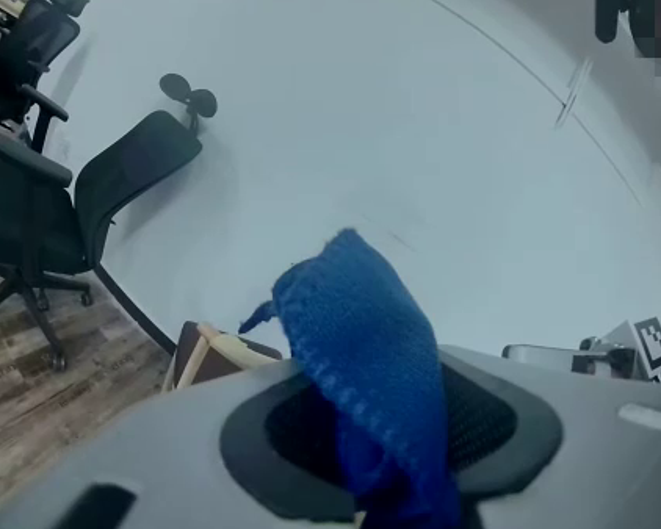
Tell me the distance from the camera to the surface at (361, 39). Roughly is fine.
In camera coordinates, the surface at (361, 39) has a depth of 75cm.
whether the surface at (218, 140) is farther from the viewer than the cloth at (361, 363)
yes
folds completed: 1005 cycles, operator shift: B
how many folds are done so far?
1005 cycles of folding have been completed.
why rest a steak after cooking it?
Resting lets the juices settle so less runs out when you cut it.
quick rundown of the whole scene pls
A blue textured cloth stands up in the middle, in front of a dark rounded shape with mesh on a grey surface. Behind it is a plain pale wall, with black office chairs on a wood-look floor to the left. A black-and-white patterned marker is partly visible at the right edge.
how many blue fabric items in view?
Just one
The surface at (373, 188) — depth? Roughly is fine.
Relative to the camera, the surface at (373, 188) sits at a depth of 85cm.
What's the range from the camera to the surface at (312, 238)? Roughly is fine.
The camera's distance to the surface at (312, 238) comes out to 91cm.
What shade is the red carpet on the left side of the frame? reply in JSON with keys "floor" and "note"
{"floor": "brown and grey wood-look planks", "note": "there is no red carpet on the left, the floor there is wood-look planks"}
